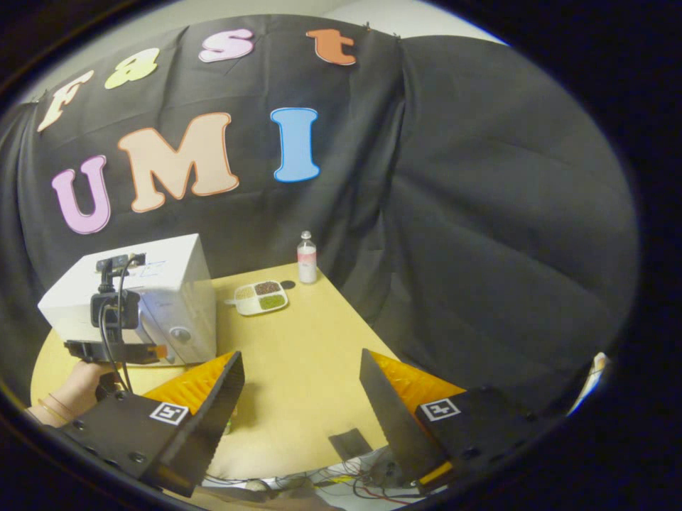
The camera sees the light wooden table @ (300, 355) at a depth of 46.5 centimeters.
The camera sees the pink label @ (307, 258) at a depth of 69.2 centimeters.
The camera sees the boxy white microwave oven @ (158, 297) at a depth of 28.6 centimeters.
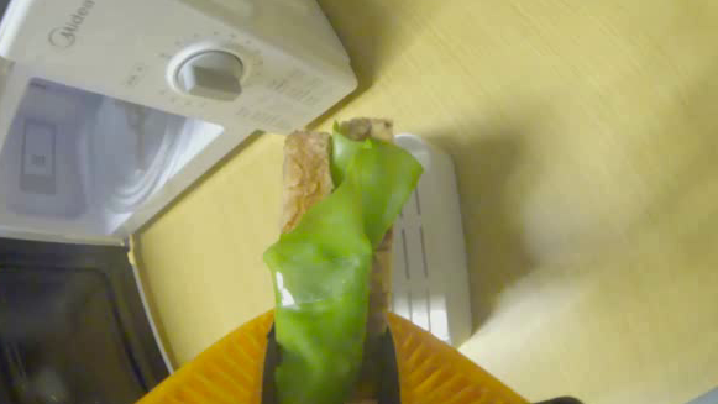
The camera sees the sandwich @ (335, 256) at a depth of 10.6 centimeters.
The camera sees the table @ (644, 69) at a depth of 19.0 centimeters.
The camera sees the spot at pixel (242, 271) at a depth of 36.9 centimeters.
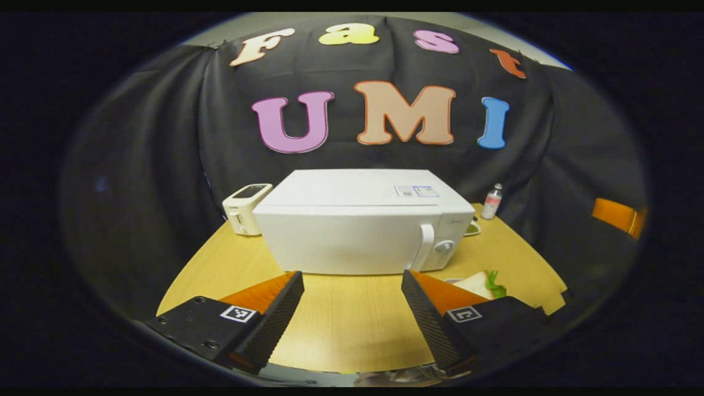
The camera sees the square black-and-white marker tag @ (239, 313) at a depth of 6.7 centimeters.
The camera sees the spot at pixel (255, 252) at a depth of 53.3 centimeters.
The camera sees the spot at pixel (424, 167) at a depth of 68.8 centimeters.
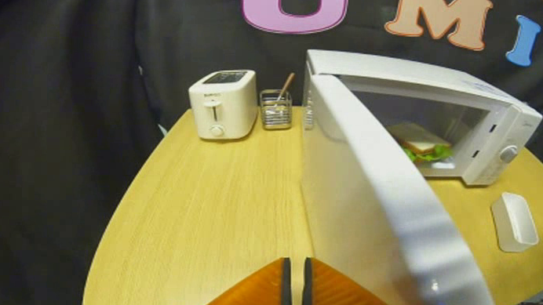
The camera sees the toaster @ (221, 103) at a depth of 51.8 centimeters.
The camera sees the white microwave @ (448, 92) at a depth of 28.6 centimeters.
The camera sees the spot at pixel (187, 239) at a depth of 34.3 centimeters.
